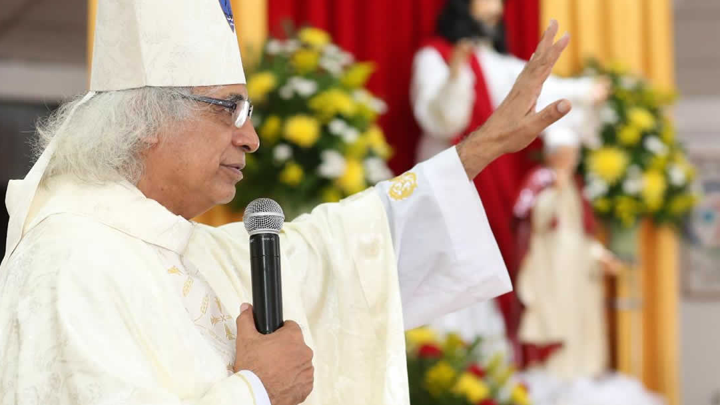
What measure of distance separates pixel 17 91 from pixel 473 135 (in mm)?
12414

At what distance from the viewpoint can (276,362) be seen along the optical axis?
130 inches

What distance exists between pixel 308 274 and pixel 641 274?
7.26 meters

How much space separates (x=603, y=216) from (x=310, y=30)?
223 centimetres

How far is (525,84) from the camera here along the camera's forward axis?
13.6 feet

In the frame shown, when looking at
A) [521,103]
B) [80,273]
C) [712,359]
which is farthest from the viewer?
[712,359]

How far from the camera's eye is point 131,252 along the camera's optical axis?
3439mm

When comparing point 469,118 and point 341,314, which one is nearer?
point 341,314

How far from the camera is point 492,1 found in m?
9.82

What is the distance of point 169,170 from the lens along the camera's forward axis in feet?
12.1

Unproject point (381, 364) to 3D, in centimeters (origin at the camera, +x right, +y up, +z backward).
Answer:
(4, -30, -406)

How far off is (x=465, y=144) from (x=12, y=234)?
45.6 inches

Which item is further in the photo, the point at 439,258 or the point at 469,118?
the point at 469,118

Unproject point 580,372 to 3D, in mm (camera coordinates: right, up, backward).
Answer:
(1029, -794, -10161)

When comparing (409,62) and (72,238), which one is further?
(409,62)

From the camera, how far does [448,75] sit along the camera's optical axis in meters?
9.40

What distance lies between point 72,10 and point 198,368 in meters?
10.9

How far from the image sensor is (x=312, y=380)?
3429 mm

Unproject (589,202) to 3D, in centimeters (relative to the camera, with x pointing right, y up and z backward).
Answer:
(109, 0, -1036)

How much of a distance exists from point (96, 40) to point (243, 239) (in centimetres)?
61

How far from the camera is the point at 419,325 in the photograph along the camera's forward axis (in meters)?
4.52

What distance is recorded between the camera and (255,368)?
3.29 metres

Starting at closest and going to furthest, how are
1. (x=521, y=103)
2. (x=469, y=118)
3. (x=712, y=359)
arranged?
(x=521, y=103), (x=469, y=118), (x=712, y=359)
